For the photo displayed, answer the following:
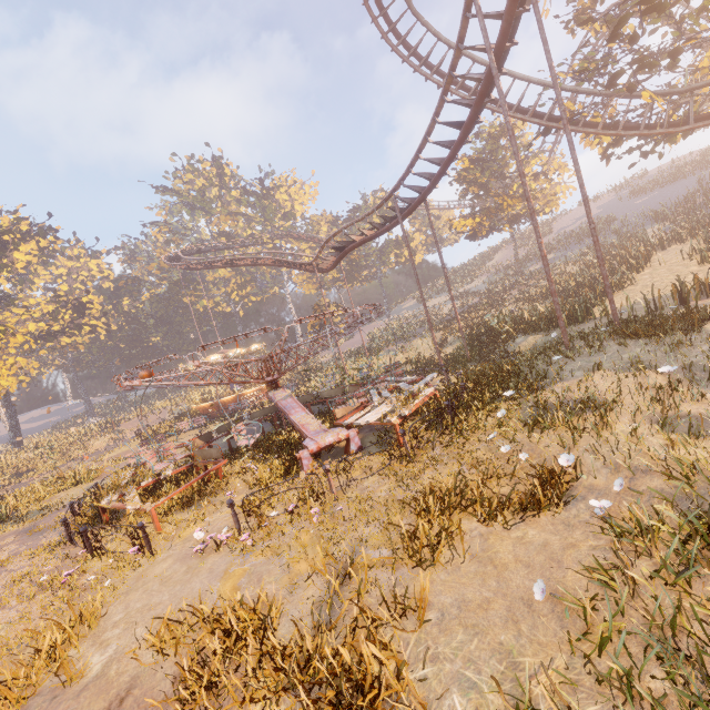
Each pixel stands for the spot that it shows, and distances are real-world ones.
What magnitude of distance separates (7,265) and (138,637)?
171ft

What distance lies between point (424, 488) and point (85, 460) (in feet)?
116

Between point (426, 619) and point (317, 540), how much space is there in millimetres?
2631

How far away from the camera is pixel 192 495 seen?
10.4 metres

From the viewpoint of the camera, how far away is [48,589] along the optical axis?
705 centimetres

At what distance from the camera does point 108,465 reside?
2089 centimetres

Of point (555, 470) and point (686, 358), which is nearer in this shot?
point (555, 470)

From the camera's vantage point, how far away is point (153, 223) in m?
66.9

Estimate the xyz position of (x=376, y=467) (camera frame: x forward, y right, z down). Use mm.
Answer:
(8500, 518, 2696)

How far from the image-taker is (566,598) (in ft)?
11.6

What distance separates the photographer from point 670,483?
4523 mm

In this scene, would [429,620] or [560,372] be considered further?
[560,372]

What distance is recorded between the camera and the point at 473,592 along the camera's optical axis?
4.09m

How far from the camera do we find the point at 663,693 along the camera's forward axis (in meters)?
2.30

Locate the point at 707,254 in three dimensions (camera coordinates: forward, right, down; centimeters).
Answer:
(1875, 1860, -530)

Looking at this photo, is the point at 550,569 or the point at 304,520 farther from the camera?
the point at 304,520

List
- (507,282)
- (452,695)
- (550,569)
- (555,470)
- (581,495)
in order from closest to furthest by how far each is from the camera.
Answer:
(452,695)
(550,569)
(581,495)
(555,470)
(507,282)

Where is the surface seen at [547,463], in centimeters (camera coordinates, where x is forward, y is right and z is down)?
(647, 351, 197)

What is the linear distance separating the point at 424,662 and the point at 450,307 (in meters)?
42.0

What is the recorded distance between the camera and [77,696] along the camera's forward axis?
4.21 meters

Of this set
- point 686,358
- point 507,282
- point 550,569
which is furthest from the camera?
point 507,282

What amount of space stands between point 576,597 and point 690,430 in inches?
136

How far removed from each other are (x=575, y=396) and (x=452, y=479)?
13.9 ft
